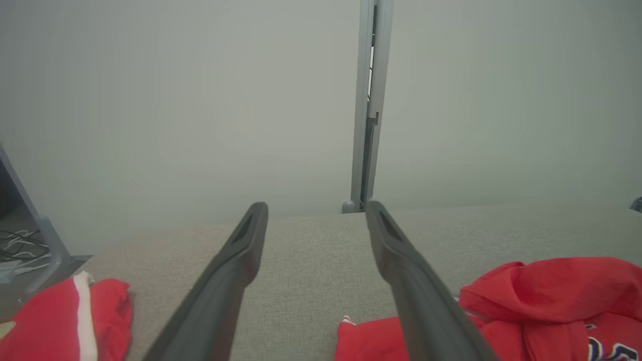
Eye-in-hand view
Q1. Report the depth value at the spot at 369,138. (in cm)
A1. 69.1 centimeters.

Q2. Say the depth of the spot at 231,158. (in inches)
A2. 26.9 inches.

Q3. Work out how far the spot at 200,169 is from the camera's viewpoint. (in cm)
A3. 69.5 centimeters.

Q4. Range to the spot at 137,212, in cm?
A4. 75.1 centimeters.

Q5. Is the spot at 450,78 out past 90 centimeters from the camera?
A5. Nope.

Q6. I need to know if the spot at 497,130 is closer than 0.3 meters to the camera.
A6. Nope.

